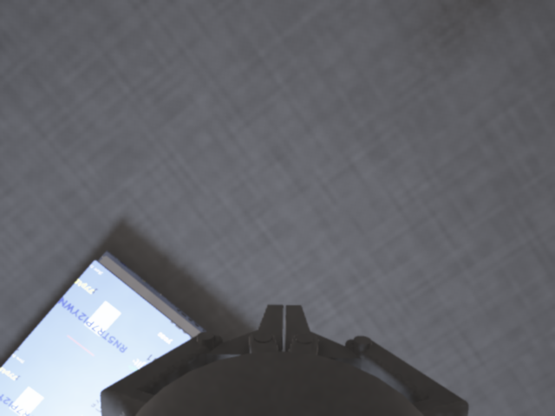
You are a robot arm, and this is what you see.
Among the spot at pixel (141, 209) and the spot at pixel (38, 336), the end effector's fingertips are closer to the spot at pixel (141, 209).
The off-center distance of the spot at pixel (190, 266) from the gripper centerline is 5.0 centimetres left.
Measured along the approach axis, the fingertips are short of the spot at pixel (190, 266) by 7.7 centimetres.
